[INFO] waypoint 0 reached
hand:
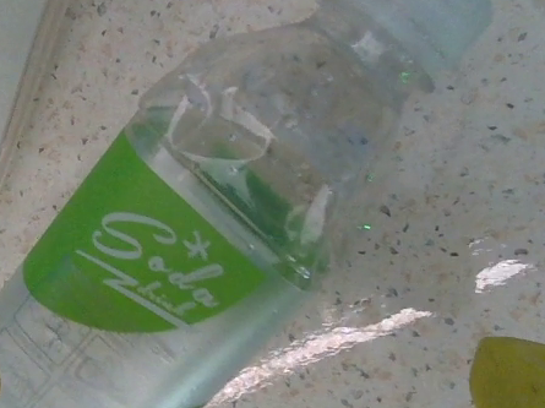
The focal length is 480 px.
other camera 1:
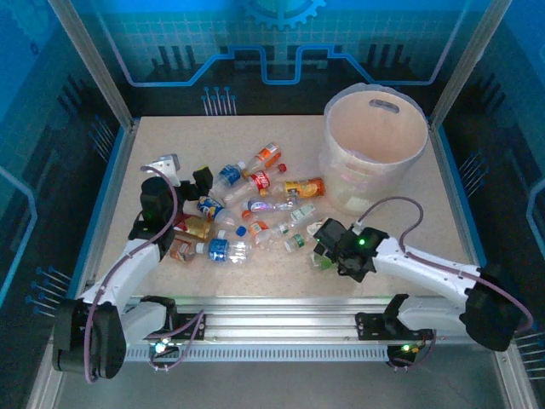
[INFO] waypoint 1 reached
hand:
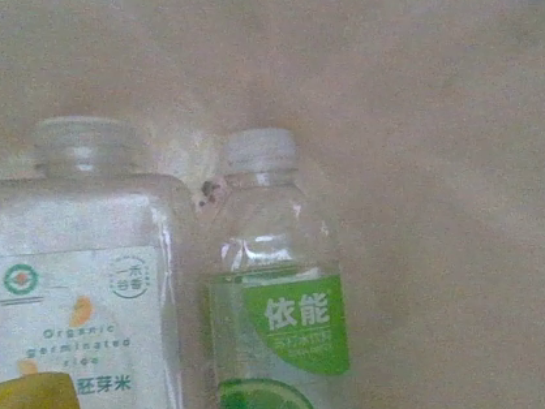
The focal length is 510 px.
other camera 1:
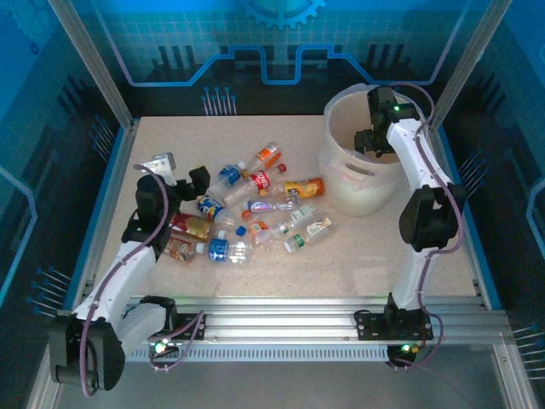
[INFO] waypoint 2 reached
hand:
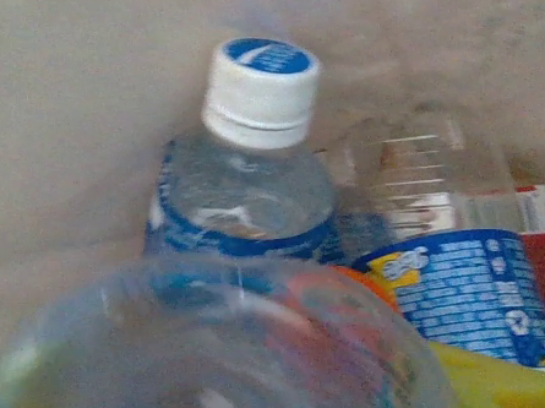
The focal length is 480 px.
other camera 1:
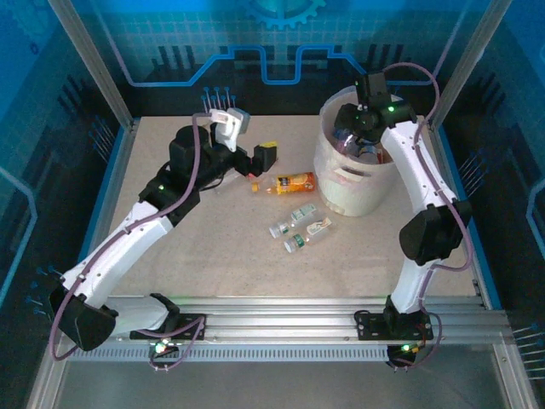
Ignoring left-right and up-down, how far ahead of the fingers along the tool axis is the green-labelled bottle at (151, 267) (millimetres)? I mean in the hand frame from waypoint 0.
around 9mm
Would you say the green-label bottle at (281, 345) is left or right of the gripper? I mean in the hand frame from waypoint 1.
left
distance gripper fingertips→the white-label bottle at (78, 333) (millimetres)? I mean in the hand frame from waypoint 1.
around 138mm
